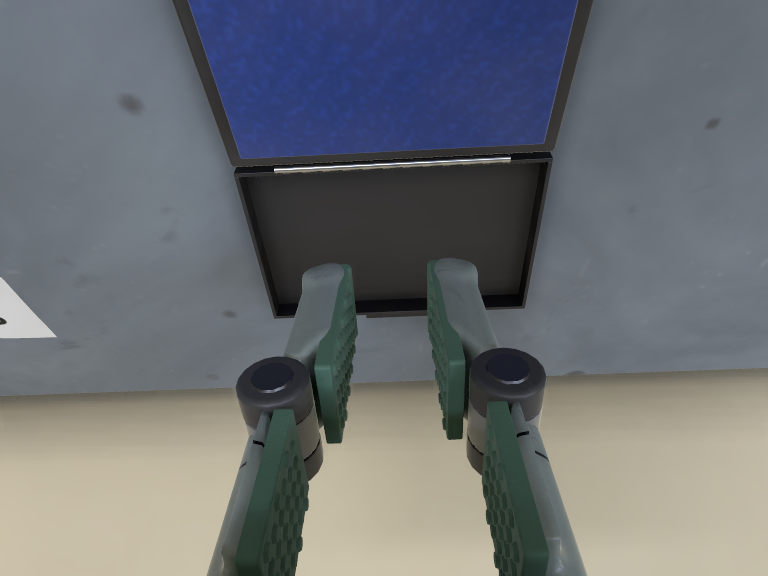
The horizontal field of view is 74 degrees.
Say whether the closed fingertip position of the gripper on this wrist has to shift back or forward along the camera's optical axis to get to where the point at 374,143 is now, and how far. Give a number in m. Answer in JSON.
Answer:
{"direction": "forward", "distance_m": 0.028}

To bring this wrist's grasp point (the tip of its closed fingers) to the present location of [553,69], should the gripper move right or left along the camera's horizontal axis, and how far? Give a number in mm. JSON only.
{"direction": "right", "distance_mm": 46}

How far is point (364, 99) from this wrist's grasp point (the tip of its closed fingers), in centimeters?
6.9

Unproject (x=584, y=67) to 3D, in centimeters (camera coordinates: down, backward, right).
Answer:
(-6.8, -15.7, 6.2)

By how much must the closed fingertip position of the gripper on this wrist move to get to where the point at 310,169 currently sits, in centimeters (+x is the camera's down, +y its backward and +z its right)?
(-5.1, -3.7, -2.7)

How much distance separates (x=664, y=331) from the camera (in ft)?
0.921

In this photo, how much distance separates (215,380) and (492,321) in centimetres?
17.5

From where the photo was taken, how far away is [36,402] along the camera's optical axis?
35.2 centimetres

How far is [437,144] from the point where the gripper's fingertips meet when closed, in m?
0.066

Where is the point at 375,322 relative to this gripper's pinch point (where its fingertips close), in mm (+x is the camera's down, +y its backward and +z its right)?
(8, -133, -6)

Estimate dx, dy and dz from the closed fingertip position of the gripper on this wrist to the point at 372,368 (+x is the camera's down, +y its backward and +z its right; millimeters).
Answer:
(38, -174, -9)

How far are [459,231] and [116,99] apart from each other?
12.8 cm

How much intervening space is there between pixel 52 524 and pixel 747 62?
0.402 metres

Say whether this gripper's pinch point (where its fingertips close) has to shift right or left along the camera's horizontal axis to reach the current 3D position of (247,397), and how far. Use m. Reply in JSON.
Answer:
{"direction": "left", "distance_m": 0.028}

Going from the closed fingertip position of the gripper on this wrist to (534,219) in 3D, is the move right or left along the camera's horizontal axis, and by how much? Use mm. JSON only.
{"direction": "right", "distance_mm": 56}

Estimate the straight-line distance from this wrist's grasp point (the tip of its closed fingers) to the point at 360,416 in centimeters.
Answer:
21.2

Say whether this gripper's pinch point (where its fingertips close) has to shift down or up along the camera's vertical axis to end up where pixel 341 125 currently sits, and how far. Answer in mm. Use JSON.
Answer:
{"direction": "up", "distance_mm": 61}

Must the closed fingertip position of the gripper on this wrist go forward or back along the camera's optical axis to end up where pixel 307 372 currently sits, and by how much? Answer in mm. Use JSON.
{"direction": "back", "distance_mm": 32}

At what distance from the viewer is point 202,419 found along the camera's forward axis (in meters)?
0.338

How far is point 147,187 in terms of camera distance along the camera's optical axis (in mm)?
192
